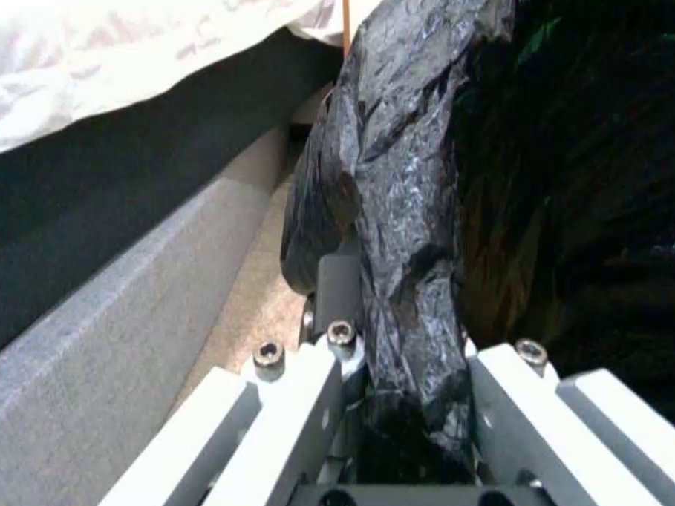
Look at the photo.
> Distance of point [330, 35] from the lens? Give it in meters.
0.721 meters
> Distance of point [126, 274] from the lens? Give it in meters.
0.382 meters
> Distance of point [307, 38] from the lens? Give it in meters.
0.693 meters
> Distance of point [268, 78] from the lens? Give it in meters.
0.613 meters
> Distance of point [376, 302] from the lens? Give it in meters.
0.093 meters
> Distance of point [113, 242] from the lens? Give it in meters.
0.380 meters
